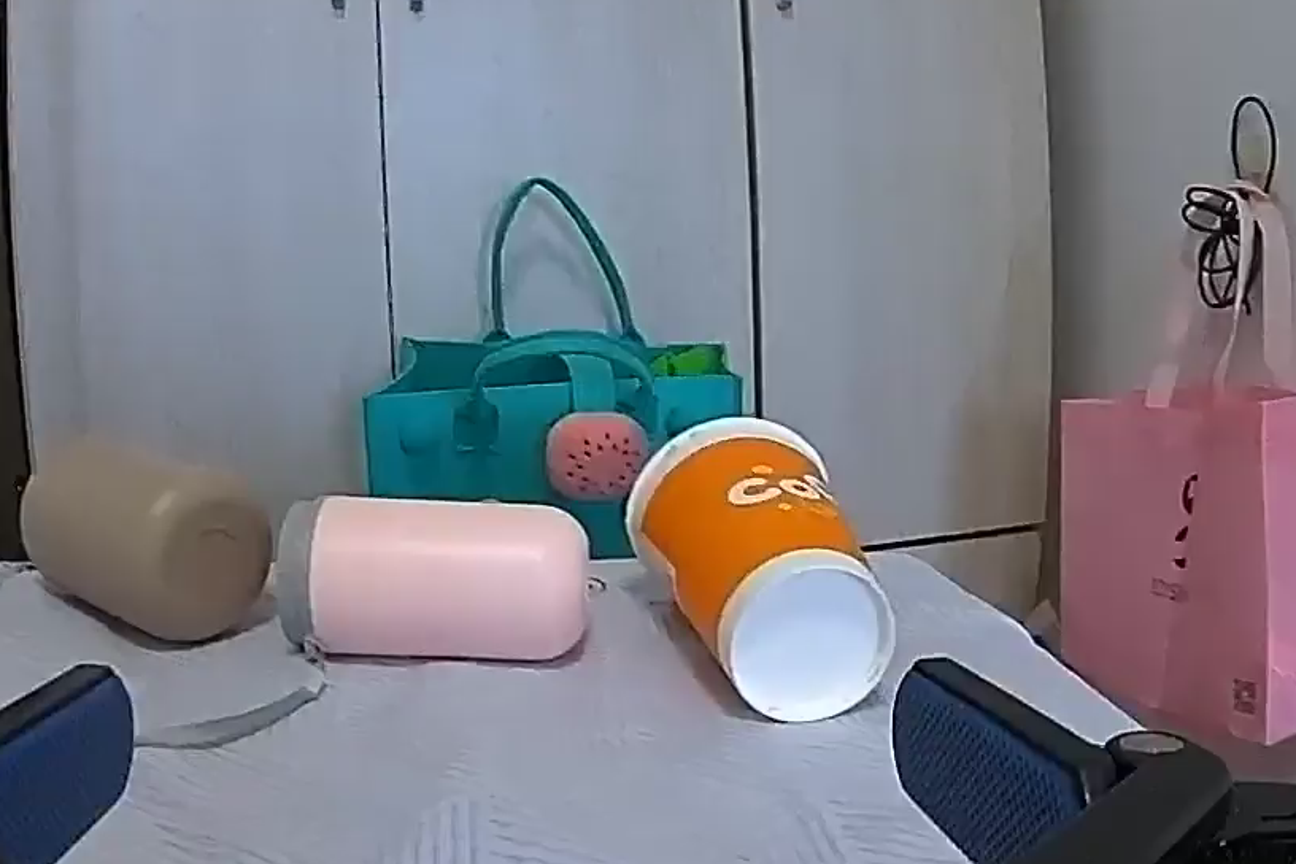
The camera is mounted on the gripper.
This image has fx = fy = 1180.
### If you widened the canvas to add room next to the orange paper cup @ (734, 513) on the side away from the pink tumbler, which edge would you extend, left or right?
right

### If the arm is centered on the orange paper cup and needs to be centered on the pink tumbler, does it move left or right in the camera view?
left

